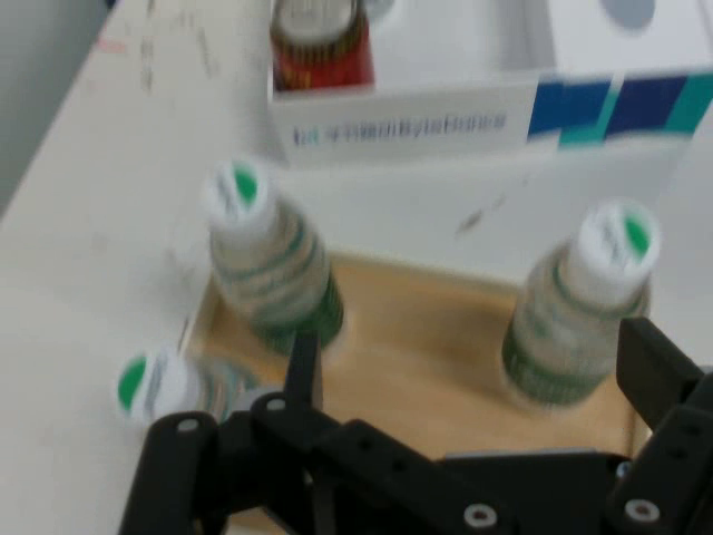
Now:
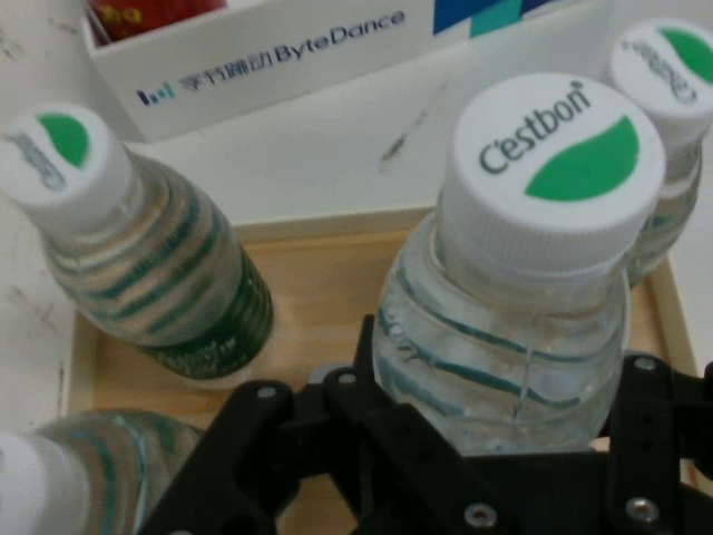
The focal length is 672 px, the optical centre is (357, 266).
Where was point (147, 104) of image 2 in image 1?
[298, 144]
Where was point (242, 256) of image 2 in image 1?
[329, 273]
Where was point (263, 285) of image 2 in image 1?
[340, 300]
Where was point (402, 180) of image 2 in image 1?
[470, 247]
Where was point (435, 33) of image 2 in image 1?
[527, 142]
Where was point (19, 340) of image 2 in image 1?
[163, 290]
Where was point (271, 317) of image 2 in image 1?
[339, 326]
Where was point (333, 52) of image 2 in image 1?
[443, 138]
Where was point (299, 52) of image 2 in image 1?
[417, 132]
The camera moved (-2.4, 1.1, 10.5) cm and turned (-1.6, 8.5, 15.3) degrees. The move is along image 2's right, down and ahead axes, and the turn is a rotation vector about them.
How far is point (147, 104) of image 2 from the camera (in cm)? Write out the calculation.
Same point in image 1: (298, 144)
Lens distortion: small
Without the rotation = (298, 144) rotated by (1.6, -8.5, -15.3) degrees = (162, 155)
Disparity in y = 155 − 104 = 51 px
Pixels from centre = 155 − 266 = -111 px
Depth = (focal length × move down − pixels from centre × move ahead) / disparity = (672 × 1.1 − (-111) × 10.5) / 51 = (739.2 − (-1165.5)) / 51 = 1904.7 / 51 = 37.3 cm
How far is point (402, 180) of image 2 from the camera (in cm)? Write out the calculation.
Same point in image 1: (470, 247)
Lens distortion: small
Without the rotation = (470, 247) rotated by (1.6, -8.5, -15.3) degrees = (359, 213)
Disparity in x = 359 − 402 = -43 px
Pixels from centre = 359 − 357 = 2 px
Depth = (focal length × move right − pixels from centre × move ahead) / disparity = (672 × (-2.4) − 2 × 10.5) / (-43) = (-1612.8 − 21) / (-43) = -1633.8 / (-43) = 38.0 cm
